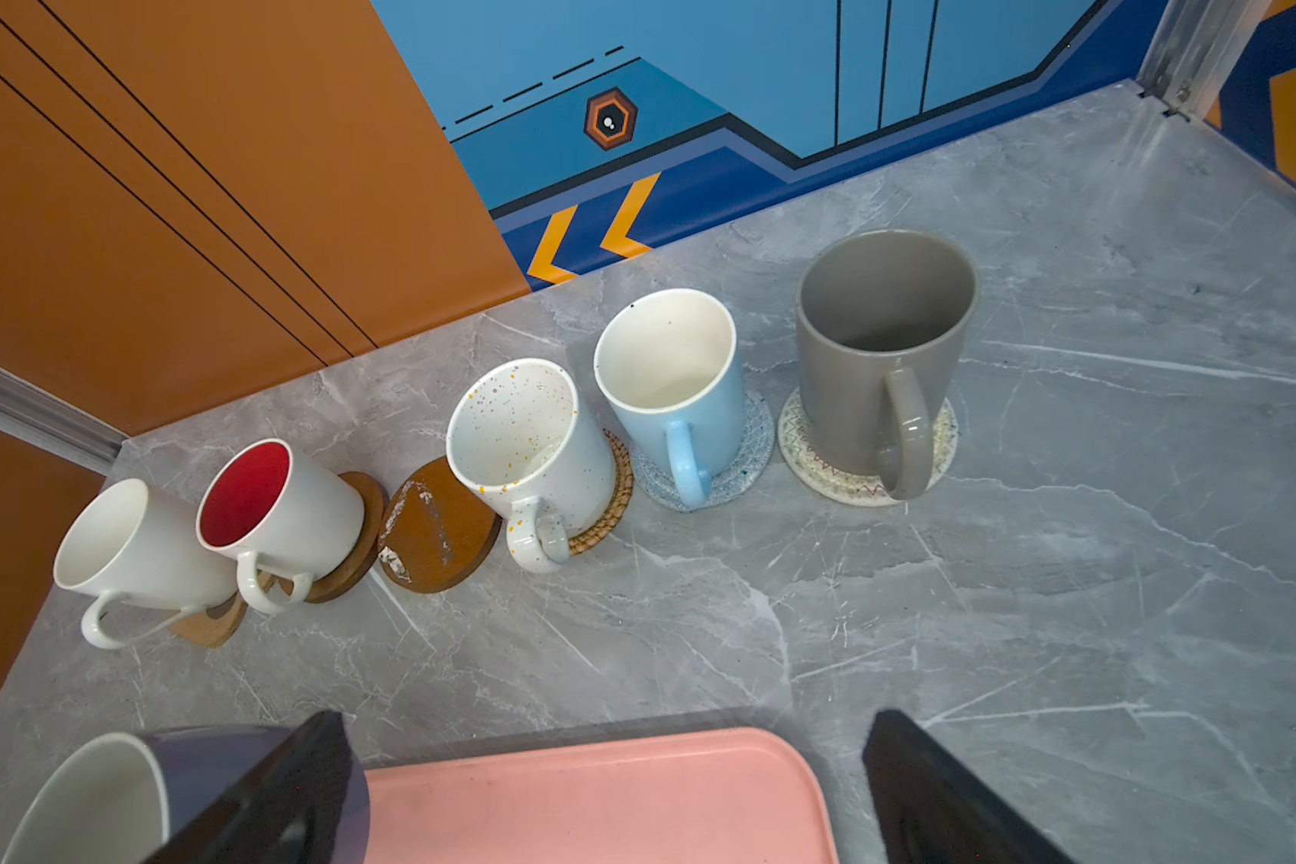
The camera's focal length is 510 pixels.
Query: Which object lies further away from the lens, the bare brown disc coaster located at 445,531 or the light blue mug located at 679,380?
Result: bare brown disc coaster
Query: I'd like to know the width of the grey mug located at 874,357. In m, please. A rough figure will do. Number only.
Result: 0.08
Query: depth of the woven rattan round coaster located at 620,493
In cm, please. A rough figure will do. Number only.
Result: 38
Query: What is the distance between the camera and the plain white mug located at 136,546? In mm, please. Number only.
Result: 372
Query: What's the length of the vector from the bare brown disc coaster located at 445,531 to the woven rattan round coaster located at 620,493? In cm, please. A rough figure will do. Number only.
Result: 14
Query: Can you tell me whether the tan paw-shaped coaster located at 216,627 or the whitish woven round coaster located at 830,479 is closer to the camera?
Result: whitish woven round coaster
